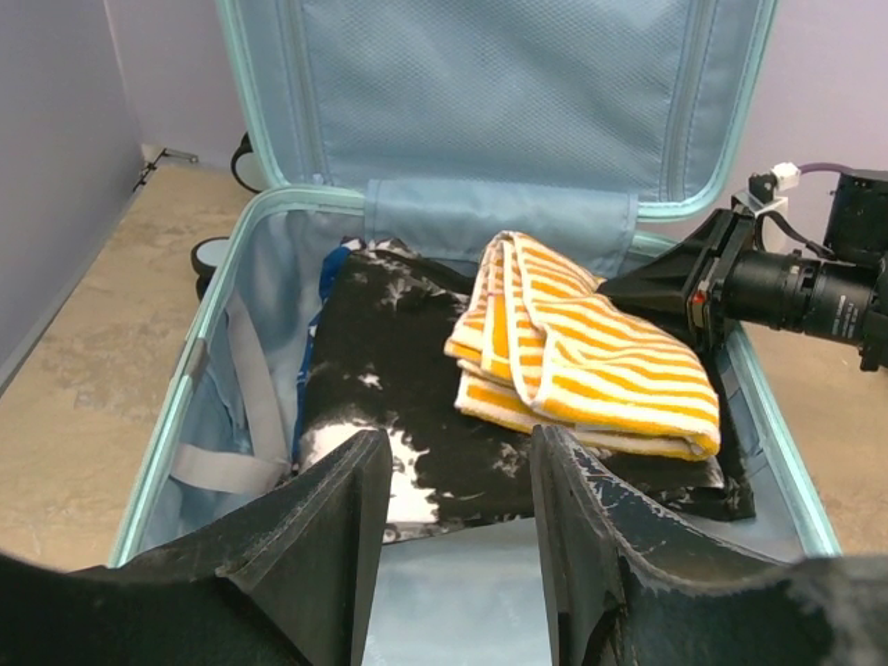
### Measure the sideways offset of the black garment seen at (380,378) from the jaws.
left 7.3 cm

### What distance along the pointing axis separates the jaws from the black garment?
18.6 cm

